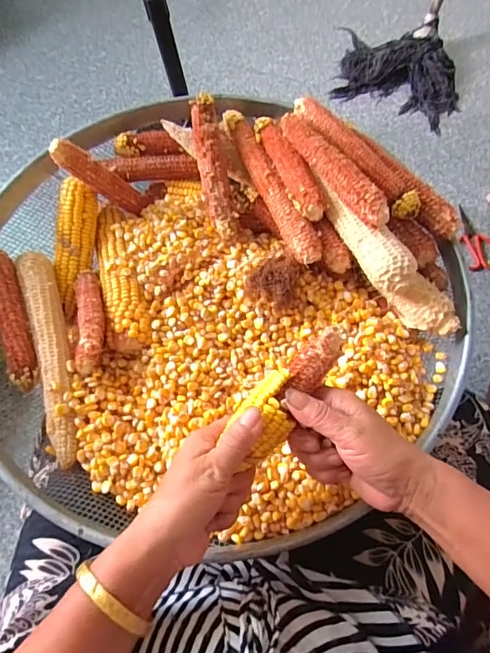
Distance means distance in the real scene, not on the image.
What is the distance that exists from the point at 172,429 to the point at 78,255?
0.746 feet

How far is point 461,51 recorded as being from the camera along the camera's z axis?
1192 mm

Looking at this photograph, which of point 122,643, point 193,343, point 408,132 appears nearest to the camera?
point 122,643

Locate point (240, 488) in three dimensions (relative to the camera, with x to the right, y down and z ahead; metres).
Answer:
(-0.003, 0.122, 0.327)

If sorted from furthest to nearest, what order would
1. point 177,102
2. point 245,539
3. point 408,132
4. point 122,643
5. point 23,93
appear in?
point 23,93 → point 408,132 → point 177,102 → point 245,539 → point 122,643

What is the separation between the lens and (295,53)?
1.243 meters

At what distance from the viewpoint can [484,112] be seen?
1106 millimetres

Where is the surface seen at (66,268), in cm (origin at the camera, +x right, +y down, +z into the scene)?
(-20.1, -6.5, 48.8)

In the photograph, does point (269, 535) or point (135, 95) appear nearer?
point (269, 535)

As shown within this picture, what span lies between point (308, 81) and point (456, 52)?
416 millimetres

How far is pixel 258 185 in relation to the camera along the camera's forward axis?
0.482m

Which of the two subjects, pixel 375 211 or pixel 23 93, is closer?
pixel 375 211

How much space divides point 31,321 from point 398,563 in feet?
1.374

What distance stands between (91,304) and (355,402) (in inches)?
11.28

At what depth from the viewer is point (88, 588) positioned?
0.266 meters

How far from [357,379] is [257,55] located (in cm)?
117.8

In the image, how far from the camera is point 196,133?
1.598 ft

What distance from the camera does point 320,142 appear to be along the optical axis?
43.7cm

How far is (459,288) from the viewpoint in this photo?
438 mm

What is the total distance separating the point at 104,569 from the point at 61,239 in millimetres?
352

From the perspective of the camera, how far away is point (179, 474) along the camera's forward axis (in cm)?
29.9

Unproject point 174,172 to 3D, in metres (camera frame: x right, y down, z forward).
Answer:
(-0.086, -0.190, 0.534)
